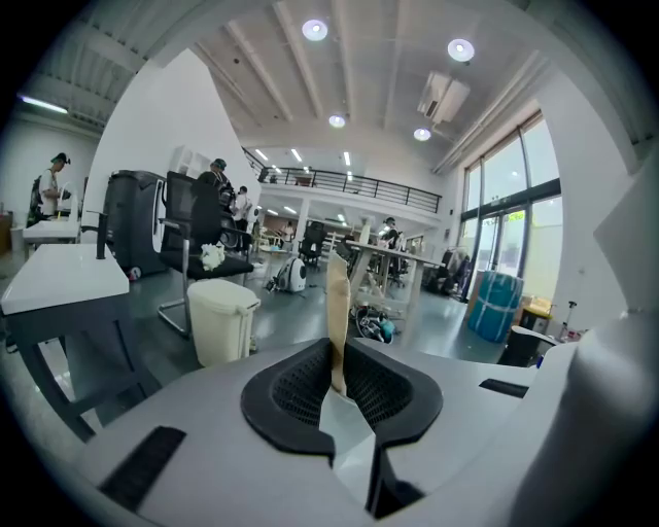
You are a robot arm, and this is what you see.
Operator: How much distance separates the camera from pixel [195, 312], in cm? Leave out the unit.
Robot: 48.6
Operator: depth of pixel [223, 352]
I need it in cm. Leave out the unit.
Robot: 51.7
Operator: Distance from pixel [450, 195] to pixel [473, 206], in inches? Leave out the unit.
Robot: 42.3
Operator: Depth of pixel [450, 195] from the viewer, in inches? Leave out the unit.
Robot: 174.1
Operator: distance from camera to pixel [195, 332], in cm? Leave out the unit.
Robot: 50.6
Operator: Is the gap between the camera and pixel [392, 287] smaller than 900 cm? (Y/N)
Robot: Y
